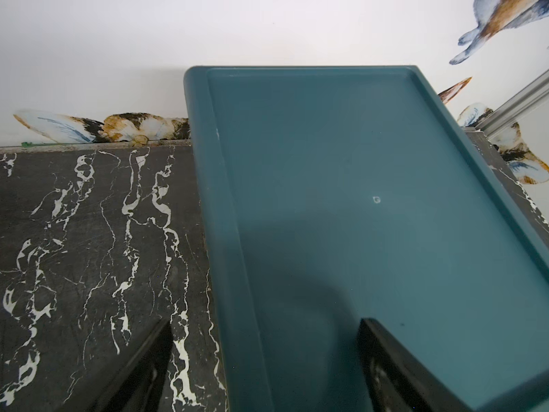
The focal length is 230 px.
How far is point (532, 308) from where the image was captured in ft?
0.40

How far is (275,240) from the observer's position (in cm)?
10.7

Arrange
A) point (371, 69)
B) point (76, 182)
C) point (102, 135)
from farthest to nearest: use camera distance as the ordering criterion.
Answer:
point (102, 135) > point (76, 182) > point (371, 69)

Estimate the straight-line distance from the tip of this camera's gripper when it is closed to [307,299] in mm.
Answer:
21

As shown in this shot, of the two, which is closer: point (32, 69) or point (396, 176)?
point (396, 176)

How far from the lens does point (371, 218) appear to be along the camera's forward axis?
0.12 m

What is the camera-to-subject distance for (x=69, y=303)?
0.26 metres

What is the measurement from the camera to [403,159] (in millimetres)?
145

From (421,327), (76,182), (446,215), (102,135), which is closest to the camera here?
(421,327)

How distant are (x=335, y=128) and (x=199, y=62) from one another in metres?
0.25

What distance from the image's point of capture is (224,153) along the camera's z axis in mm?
120

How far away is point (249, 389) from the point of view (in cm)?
8.2

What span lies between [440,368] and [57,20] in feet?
1.32

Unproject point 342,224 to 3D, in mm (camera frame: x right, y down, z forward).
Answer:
(34, 8, 118)

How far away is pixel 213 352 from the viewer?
272 mm

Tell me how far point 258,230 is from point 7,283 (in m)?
0.34

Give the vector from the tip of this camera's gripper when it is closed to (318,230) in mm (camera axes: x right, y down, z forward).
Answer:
(25, -37, 17)

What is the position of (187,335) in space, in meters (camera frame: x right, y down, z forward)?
(-0.103, 0.144, 0.272)

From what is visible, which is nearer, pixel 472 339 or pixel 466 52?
pixel 472 339

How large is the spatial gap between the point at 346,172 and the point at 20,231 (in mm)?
388

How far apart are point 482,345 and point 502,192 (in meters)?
0.09

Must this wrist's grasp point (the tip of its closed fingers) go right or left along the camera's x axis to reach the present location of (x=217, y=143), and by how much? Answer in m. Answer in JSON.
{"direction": "left", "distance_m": 0.027}

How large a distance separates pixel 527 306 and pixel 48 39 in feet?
1.48

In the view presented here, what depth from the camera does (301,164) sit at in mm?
127

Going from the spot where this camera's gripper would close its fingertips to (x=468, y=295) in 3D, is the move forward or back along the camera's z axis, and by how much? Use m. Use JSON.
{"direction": "forward", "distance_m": 0.021}

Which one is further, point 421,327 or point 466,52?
point 466,52

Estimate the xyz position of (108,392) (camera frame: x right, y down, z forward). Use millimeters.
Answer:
(-44, 46, 60)
